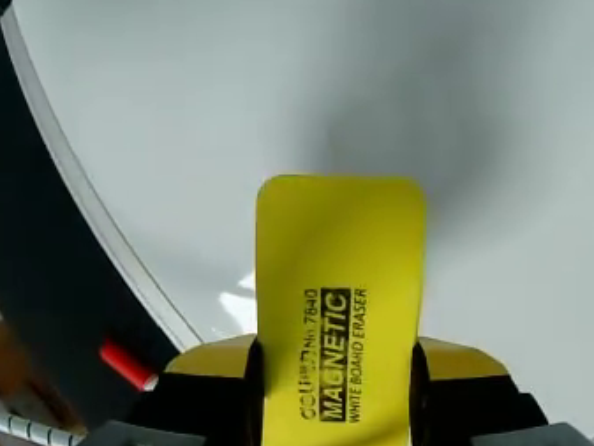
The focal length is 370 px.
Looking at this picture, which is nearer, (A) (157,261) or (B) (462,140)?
(B) (462,140)

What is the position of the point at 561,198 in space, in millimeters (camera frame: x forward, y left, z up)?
(169, -147, 10)

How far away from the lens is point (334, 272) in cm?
9.7

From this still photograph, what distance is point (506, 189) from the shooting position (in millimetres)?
173

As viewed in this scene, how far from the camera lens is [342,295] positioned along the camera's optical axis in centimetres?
9.6

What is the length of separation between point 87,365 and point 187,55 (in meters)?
0.223

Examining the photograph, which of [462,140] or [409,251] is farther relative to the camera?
[462,140]

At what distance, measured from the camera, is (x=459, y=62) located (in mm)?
165

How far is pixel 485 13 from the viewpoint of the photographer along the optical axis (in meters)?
0.158

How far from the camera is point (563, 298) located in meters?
0.178

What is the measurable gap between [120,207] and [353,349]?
162mm

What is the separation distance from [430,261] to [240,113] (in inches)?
4.90

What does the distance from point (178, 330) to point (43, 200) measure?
0.127 m

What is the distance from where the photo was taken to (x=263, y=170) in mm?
186

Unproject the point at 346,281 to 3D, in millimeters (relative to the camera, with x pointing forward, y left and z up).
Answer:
(97, -13, -15)

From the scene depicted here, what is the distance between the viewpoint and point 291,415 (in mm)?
97

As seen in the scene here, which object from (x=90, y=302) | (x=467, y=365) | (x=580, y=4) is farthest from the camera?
(x=90, y=302)

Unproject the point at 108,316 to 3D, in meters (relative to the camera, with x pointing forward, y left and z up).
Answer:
(0.217, 0.124, -0.063)

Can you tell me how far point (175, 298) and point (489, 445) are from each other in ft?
0.602

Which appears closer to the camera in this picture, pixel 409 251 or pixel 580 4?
pixel 409 251

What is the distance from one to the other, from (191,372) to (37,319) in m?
0.231

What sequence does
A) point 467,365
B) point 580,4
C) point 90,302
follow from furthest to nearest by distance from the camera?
point 90,302 → point 580,4 → point 467,365

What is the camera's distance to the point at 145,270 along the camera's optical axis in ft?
0.668
